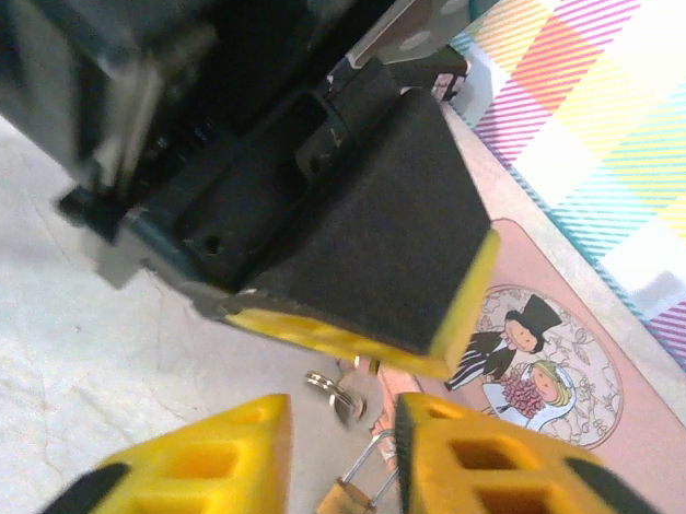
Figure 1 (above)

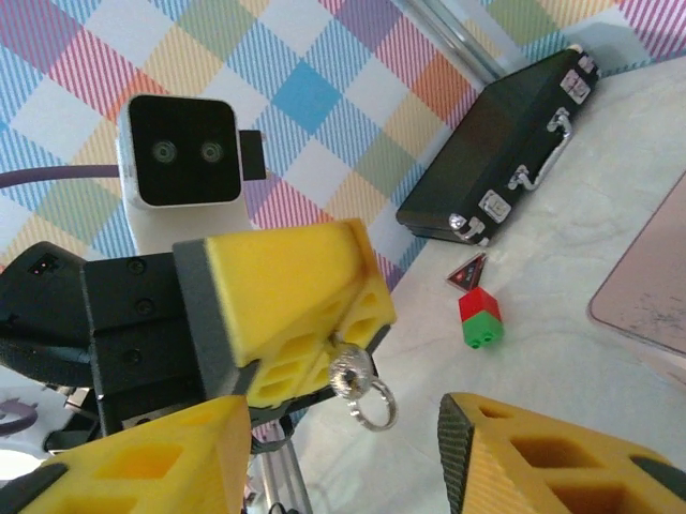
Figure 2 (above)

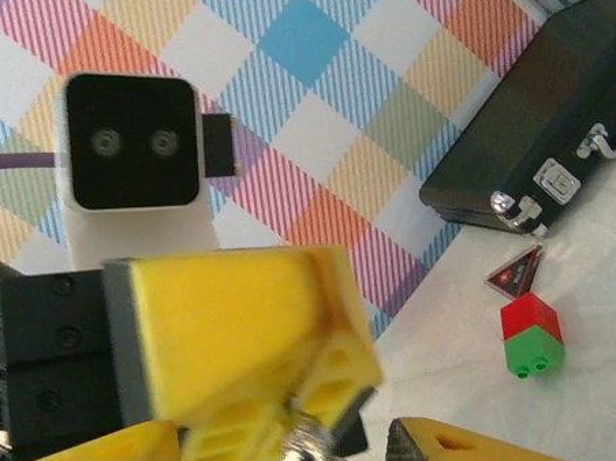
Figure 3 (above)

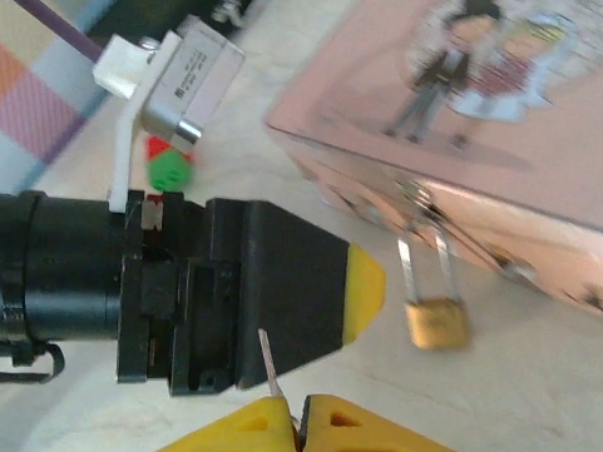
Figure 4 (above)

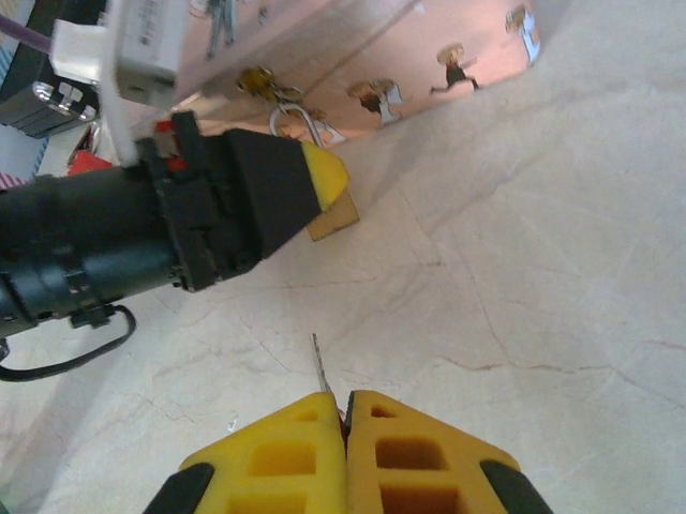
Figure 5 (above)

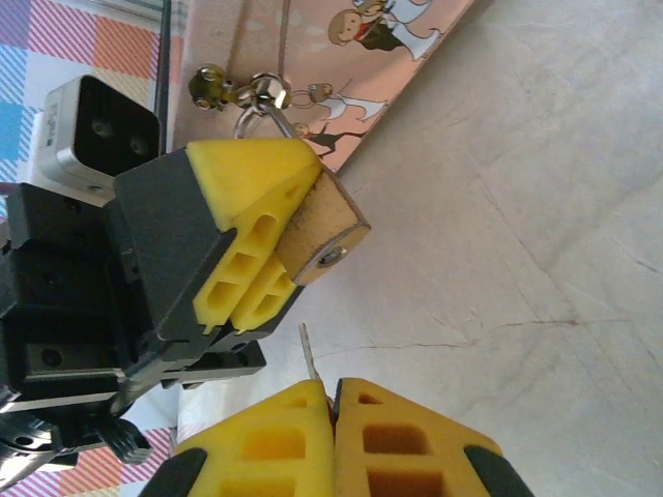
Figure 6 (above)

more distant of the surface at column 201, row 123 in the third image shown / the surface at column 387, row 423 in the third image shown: the surface at column 387, row 423 in the third image shown
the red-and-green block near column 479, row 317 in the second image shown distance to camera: 0.449 m
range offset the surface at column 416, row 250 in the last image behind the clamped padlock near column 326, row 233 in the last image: 0.048 m
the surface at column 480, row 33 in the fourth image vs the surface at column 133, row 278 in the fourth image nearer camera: the surface at column 133, row 278 in the fourth image
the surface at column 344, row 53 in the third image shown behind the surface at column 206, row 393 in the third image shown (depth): 0.607 m
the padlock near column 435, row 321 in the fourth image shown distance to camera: 0.263 m
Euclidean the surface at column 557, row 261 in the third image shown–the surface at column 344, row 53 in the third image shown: 0.369 m
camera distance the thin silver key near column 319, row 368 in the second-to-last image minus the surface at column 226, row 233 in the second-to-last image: 0.047 m
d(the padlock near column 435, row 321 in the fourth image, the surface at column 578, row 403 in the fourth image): 0.075 m
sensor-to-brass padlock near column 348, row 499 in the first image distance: 0.258 m
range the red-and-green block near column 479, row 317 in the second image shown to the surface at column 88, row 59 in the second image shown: 0.631 m
